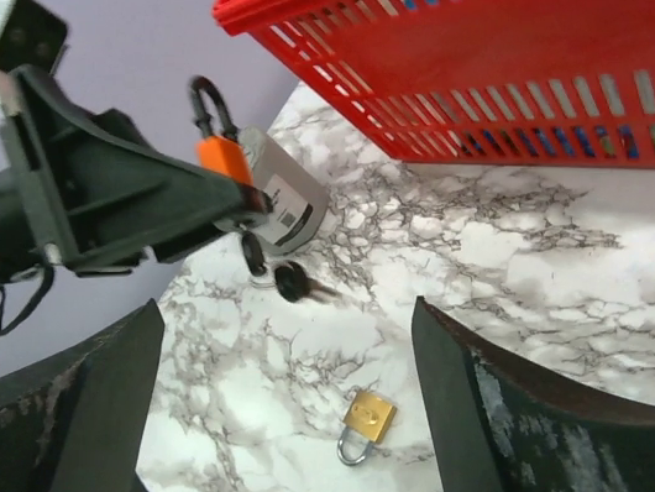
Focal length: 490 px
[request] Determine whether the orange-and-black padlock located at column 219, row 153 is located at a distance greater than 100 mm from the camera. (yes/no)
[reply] Yes.
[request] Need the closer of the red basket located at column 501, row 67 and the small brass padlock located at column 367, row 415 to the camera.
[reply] It looks like the red basket is nearer.
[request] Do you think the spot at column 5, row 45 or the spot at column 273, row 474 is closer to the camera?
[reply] The spot at column 5, row 45 is nearer the lens.
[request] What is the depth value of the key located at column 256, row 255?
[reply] Its depth is about 247 mm.
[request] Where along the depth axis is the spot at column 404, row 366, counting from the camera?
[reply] The camera is 397 mm from the spot at column 404, row 366.
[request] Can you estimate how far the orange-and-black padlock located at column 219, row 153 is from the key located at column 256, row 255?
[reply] ~54 mm
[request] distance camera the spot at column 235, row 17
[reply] Estimated at 377 mm.
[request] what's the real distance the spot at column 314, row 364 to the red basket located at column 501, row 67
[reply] Looks like 294 mm.
